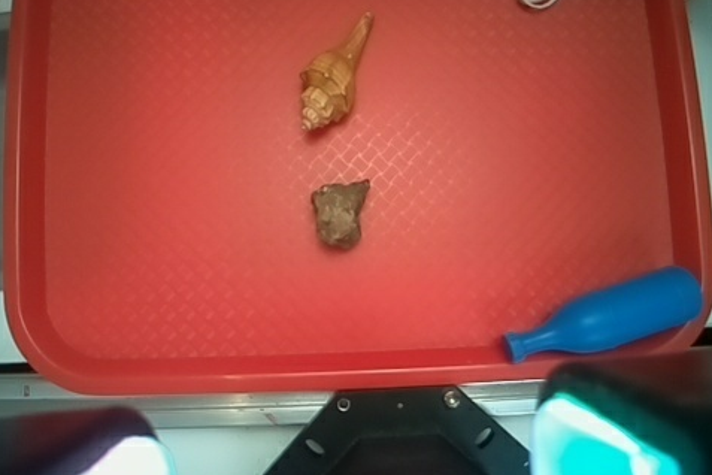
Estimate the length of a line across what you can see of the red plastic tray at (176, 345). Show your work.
Physical size ≈ 40.4 cm
Edge pixels: (6, 145), (702, 145)
Size in pixels = 702 - 6 = 696 px
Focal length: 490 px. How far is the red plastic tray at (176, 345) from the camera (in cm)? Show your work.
Depth = focal length * physical size / size in pixels = 490 * 40.4 / 696 = 28.4 cm
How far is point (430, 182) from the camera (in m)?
0.287
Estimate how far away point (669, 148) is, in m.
0.287
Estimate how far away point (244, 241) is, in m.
0.284
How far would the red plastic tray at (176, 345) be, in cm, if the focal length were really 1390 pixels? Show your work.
Depth = focal length * physical size / size in pixels = 1390 * 40.4 / 696 = 80.7 cm
